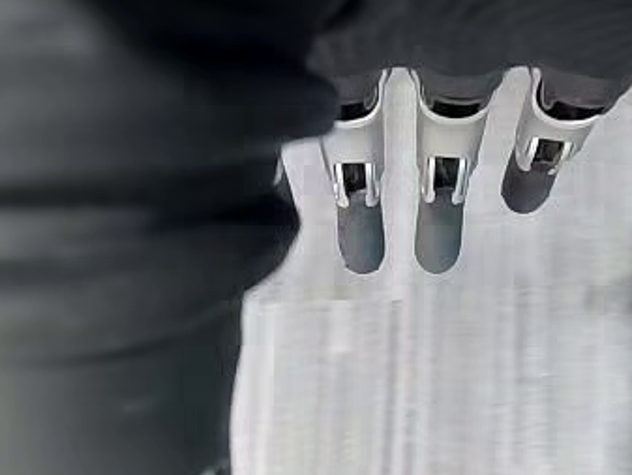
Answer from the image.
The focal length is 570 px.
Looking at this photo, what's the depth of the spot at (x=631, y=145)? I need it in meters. ~0.554 metres.
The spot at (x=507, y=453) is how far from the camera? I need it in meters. ~0.566 metres.
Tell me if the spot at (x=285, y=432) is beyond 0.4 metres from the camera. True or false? True.
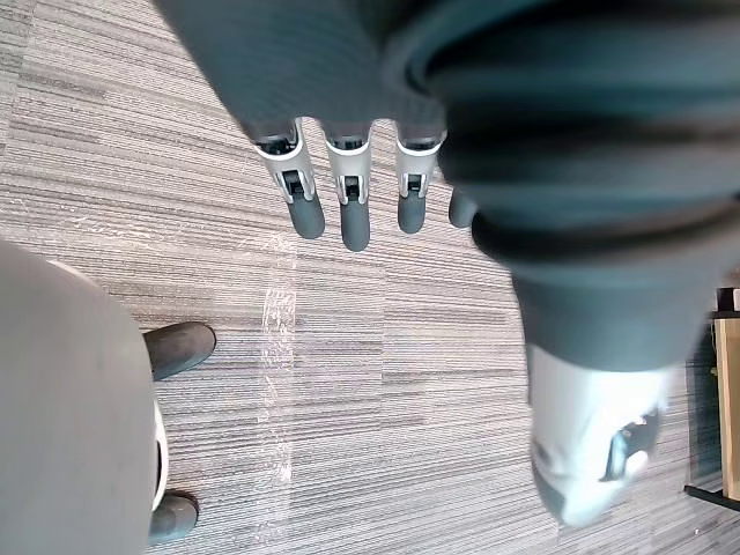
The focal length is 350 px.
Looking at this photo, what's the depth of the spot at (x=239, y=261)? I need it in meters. ~0.533 metres.
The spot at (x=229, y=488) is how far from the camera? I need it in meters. ~0.513 metres.
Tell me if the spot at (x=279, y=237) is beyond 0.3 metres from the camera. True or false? True.
